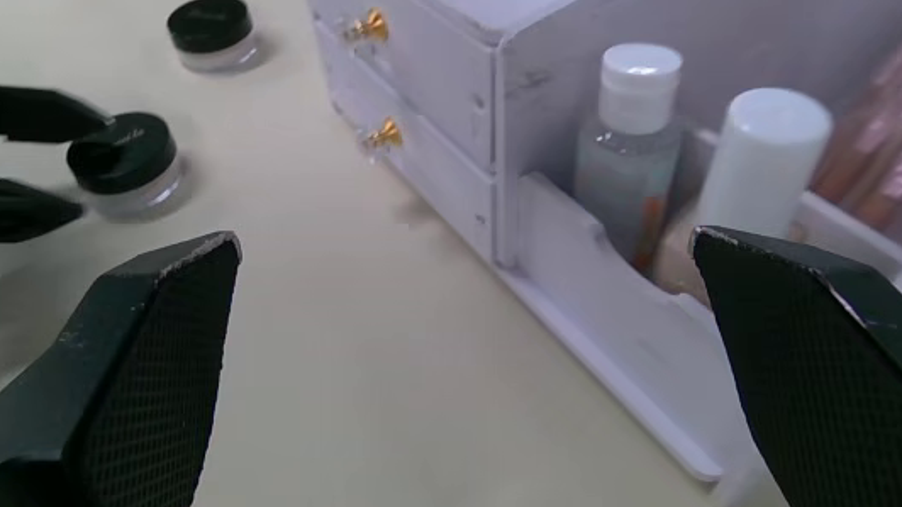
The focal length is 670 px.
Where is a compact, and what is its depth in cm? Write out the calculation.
Pixel: (128, 167)
Endpoints: (84, 191), (173, 140)
Size in pixels = √((173 - 84)² + (191 - 140)²) = 103 px
Actual size ≈ 4.7 cm
Depth = focal length × actual size / size in pixels = 670 × 4.7 / 103 = 30.6 cm
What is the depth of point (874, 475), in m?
0.07
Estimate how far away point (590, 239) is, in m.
0.21
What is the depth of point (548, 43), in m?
0.20
